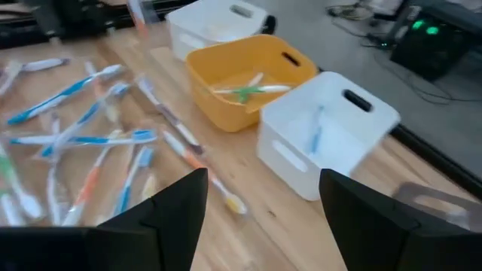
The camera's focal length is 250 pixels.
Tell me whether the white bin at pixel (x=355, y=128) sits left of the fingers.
No.
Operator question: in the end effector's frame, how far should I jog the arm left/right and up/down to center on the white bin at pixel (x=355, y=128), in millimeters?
Right 190 mm, then down 81 mm.
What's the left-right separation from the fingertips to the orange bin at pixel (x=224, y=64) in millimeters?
Left 42 mm.
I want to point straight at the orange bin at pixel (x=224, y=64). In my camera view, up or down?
Up.
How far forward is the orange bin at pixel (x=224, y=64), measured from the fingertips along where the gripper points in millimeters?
About 377 mm.
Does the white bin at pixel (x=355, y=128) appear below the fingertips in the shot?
No.
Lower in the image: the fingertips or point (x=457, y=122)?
The fingertips.
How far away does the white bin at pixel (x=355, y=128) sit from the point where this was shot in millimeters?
About 427 mm.
